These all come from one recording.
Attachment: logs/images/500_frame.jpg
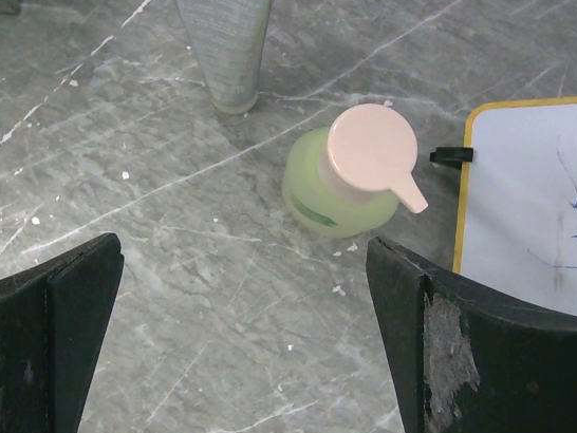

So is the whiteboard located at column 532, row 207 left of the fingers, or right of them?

right

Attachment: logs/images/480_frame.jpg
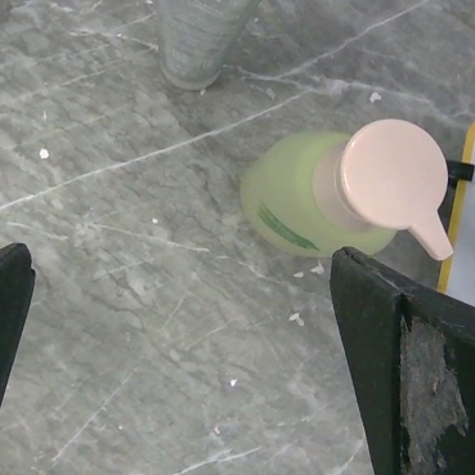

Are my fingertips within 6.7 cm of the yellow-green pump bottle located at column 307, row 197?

no

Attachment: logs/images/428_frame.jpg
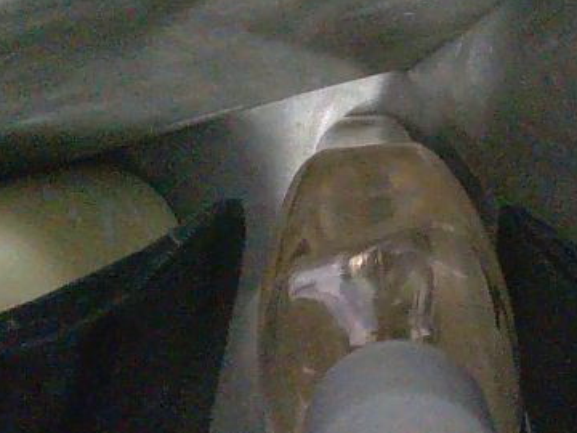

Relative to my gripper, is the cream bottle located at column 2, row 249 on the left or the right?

left

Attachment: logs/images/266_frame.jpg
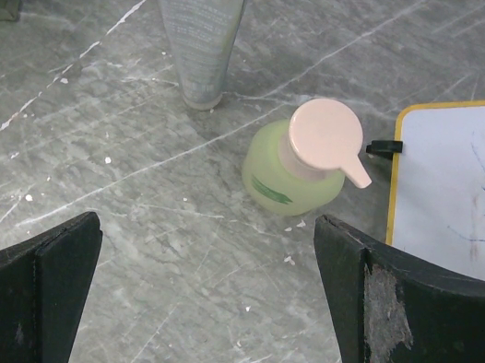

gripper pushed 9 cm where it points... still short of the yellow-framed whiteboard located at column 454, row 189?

yes

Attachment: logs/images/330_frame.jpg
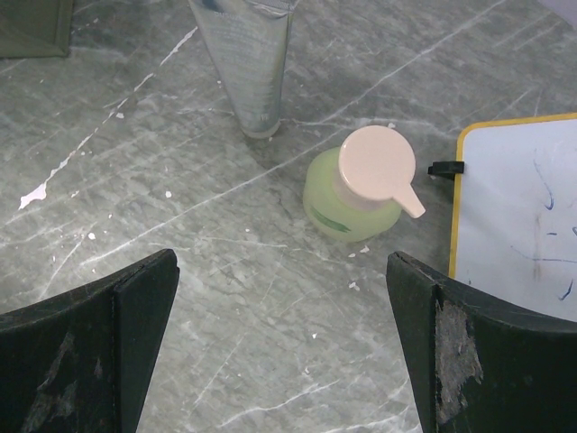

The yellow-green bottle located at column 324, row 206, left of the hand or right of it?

right

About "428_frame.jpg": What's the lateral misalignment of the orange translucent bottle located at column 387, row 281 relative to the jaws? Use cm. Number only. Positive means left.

-0.1

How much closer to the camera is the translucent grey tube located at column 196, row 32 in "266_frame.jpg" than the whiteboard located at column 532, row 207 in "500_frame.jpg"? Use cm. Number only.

4.8

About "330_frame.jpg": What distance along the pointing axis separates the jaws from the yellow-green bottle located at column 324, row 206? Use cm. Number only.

10.3

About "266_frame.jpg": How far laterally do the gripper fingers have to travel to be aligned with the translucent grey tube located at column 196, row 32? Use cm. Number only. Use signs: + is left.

1.7

